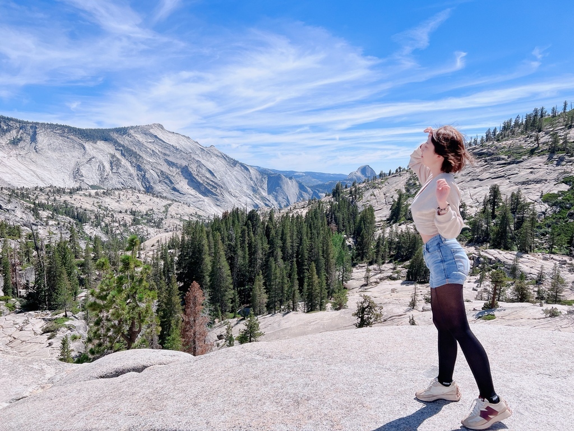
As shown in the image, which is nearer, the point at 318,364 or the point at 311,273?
the point at 318,364

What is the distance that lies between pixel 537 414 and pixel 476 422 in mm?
1329

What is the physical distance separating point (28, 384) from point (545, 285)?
87.8 metres

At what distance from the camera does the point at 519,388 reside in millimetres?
5340

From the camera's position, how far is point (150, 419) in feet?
17.5

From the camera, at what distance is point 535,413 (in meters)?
4.46

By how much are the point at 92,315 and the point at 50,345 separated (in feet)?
113

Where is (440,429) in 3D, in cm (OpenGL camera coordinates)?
(206, -287, -411)

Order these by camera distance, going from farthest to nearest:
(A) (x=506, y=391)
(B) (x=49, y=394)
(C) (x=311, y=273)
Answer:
(C) (x=311, y=273) → (B) (x=49, y=394) → (A) (x=506, y=391)

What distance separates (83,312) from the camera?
6272 centimetres

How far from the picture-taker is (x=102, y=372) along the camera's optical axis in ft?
30.7

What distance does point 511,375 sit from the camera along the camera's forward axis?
590 cm

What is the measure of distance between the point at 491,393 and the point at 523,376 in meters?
2.79

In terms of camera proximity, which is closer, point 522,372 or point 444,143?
point 444,143

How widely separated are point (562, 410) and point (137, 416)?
6937 mm

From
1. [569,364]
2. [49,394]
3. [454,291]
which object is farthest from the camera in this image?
[49,394]

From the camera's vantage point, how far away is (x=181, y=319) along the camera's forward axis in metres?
43.7

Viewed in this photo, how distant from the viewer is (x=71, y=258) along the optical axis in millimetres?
77500

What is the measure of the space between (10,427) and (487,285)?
252 ft

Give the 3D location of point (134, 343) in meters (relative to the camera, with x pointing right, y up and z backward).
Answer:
(-11.74, -9.88, -23.56)

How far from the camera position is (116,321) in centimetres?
2392

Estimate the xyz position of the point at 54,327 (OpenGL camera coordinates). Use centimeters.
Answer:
(-3855, -1856, -5069)

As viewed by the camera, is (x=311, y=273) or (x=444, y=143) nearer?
(x=444, y=143)
